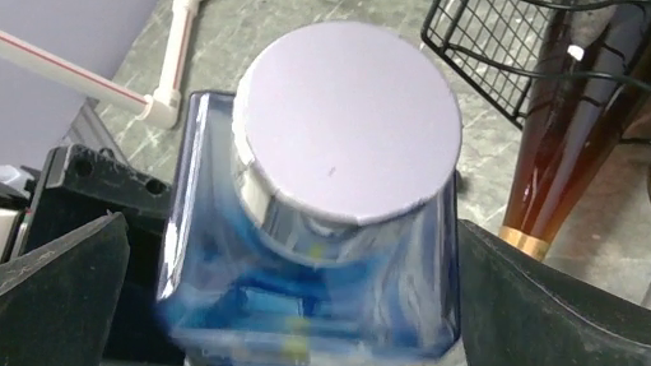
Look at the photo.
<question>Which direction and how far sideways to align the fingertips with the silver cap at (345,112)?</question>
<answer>1.2 centimetres right.</answer>
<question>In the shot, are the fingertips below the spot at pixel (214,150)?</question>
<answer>Yes.</answer>
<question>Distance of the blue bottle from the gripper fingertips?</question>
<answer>4.5 centimetres.</answer>
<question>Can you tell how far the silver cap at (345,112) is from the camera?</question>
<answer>8.2 centimetres.</answer>
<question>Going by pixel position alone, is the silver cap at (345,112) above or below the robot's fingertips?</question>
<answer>Above.</answer>
